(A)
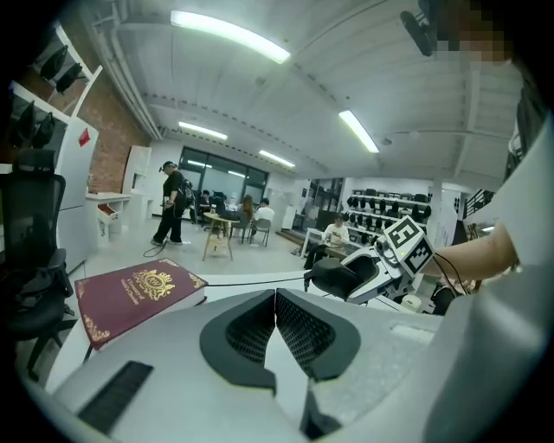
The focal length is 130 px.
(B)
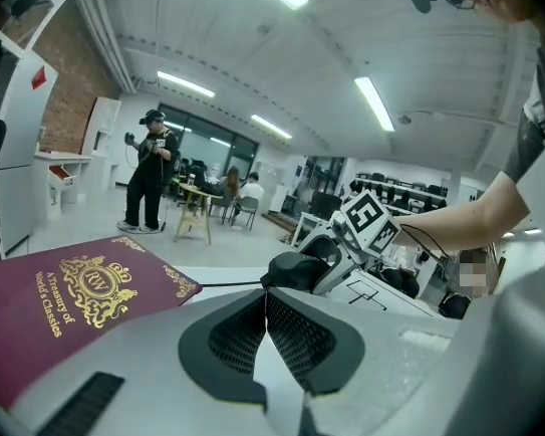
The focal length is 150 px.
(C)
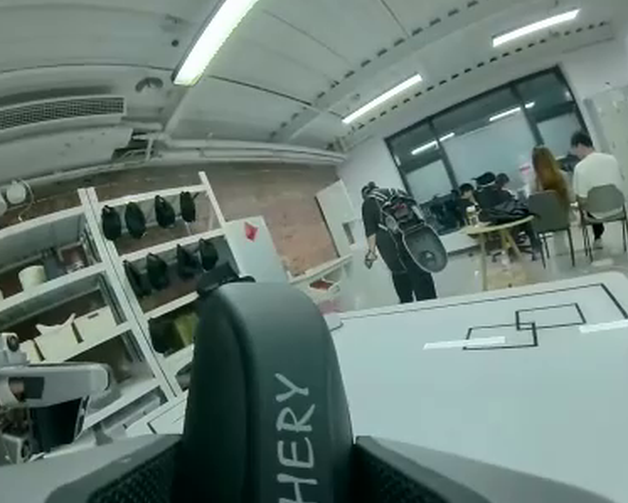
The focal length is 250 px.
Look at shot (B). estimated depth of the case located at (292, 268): 0.23m
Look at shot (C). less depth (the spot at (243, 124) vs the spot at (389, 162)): the spot at (243, 124)
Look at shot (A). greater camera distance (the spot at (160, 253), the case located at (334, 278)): the spot at (160, 253)
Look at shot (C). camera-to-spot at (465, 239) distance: 4.49m
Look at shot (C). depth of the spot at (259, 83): 2.65m
